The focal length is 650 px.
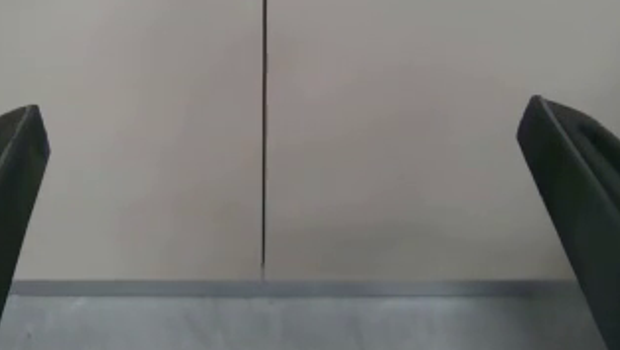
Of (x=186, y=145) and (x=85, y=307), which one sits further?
(x=85, y=307)

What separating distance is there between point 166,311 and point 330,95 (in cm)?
43.7

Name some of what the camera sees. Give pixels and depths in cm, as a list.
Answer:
- cabinet doors (261, 24): 48.3 cm

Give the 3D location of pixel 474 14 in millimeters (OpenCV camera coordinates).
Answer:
(121, -120, 494)

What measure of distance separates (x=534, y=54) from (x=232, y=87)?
0.791 ft

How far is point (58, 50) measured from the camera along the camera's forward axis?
0.484m

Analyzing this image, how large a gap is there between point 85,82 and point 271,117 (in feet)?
0.521

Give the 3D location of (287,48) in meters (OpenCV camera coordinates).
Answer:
(-0.020, -0.099, 0.502)

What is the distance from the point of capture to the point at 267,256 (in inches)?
28.09

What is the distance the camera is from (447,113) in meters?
0.568

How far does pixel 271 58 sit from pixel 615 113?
0.995 ft

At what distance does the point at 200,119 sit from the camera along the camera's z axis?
1.808 ft

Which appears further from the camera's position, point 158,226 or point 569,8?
point 158,226

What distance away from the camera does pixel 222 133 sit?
0.566 m

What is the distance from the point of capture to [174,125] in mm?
554

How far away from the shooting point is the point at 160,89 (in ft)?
1.714

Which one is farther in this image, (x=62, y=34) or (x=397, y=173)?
(x=397, y=173)

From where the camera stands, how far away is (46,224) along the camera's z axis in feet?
2.110
